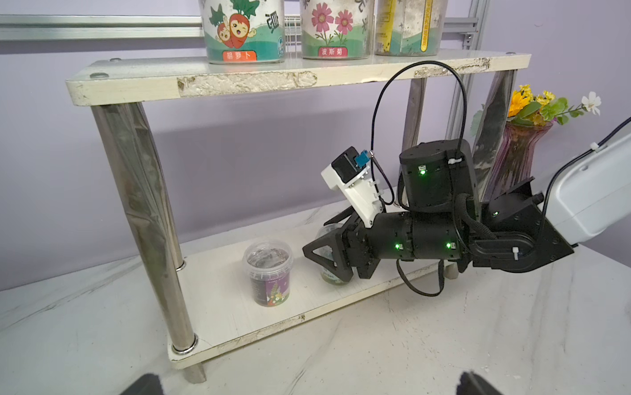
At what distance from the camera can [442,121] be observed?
3.002 feet

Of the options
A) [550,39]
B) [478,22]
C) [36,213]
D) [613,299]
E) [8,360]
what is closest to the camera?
[8,360]

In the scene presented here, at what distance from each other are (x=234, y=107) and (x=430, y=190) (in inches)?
18.14

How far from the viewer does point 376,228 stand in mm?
379

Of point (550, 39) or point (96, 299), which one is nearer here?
point (96, 299)

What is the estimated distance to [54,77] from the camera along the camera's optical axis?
1.625ft

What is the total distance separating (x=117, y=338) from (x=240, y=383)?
21.3cm

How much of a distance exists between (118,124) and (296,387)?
1.118 ft

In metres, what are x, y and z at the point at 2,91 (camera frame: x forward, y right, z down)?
(0.472, -0.484, -0.152)

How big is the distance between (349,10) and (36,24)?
0.46 m

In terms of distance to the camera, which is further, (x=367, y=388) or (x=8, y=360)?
(x=8, y=360)

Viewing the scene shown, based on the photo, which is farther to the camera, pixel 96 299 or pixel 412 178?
pixel 96 299

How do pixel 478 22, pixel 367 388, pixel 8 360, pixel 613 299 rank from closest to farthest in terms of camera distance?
pixel 367 388
pixel 8 360
pixel 613 299
pixel 478 22

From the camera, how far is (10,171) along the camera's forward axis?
511 mm

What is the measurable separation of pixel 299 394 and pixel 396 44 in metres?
0.42

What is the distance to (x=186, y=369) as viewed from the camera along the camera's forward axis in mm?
366

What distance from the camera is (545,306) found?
490 millimetres

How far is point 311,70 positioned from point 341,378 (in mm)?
349

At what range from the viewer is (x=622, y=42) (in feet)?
1.90

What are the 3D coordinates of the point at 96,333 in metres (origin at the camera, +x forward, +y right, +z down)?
(0.449, -0.338, 0.198)

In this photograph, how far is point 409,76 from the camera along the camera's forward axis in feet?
1.05

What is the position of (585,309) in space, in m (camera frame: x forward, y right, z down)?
(0.482, 0.442, 0.173)

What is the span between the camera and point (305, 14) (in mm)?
338
